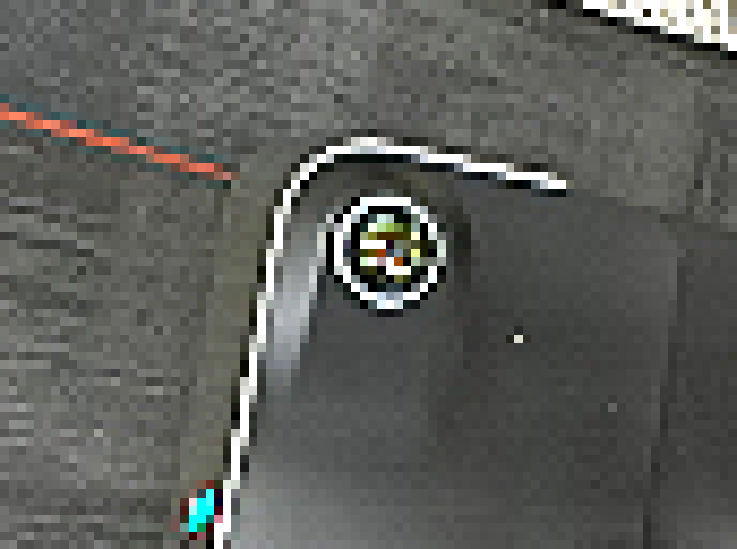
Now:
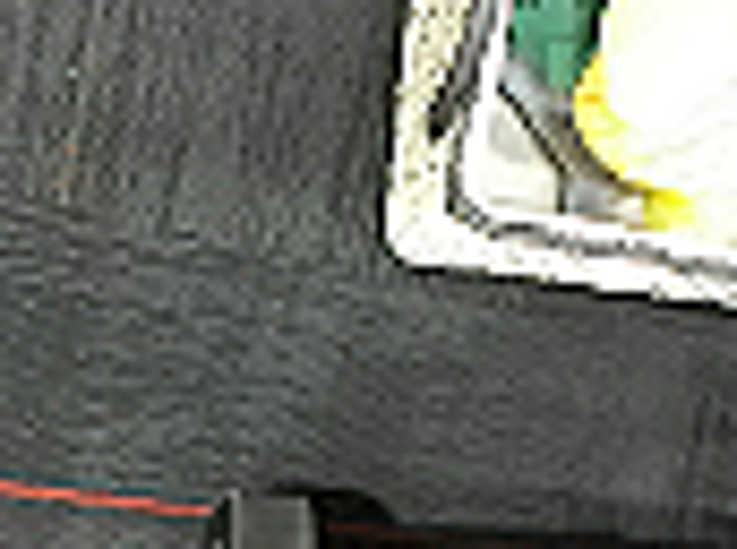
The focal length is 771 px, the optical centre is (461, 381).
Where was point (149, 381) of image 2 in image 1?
[211, 52]
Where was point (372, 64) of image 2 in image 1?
out of view
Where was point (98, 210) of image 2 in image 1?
out of view
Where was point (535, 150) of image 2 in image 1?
out of view
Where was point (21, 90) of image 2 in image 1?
out of view
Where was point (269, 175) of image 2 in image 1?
out of view
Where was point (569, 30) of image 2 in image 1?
out of view
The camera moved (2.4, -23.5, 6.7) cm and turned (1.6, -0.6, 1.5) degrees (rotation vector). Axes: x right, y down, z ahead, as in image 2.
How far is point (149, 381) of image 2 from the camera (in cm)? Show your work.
In image 1: (211, 52)
Lens distortion: small
With the camera's turn undone = (211, 52) rotated by (-1.6, 0.6, -1.5) degrees = (215, 85)
Disparity in y = 85 - 381 = -296 px
Pixels from centre = 85 - 381 = -296 px
Depth = (focal length * move down - pixels from centre * move ahead) / disparity = (771 * (-23.5) - (-296) * 6.7) / (-296) = (-18118.5 - (-1983.2)) / (-296) = -16135.3 / (-296) = 54.5 cm
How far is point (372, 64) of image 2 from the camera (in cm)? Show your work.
In image 1: out of view, so can't triangulate
Estimated depth: about 56.2 cm
